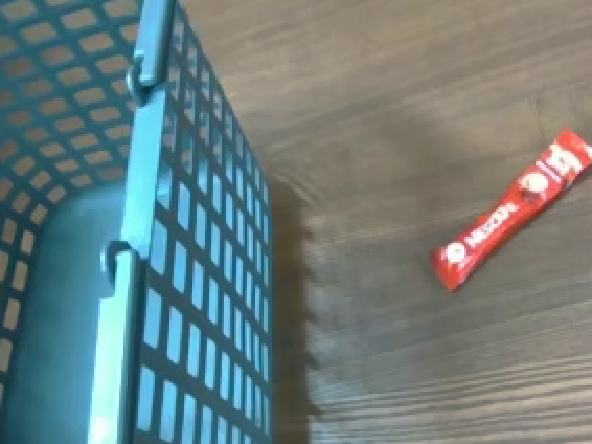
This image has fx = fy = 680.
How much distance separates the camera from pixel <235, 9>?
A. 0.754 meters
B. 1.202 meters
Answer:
A. 0.754 meters
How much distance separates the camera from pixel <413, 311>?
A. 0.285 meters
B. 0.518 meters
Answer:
B. 0.518 meters
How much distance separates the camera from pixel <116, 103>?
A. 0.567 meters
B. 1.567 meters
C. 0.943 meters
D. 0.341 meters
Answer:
A. 0.567 meters
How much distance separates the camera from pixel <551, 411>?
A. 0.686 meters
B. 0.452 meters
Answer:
B. 0.452 meters
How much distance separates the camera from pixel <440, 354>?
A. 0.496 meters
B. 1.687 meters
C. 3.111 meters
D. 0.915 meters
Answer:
A. 0.496 meters
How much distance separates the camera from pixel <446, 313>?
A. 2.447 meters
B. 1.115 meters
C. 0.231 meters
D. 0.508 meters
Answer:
D. 0.508 meters
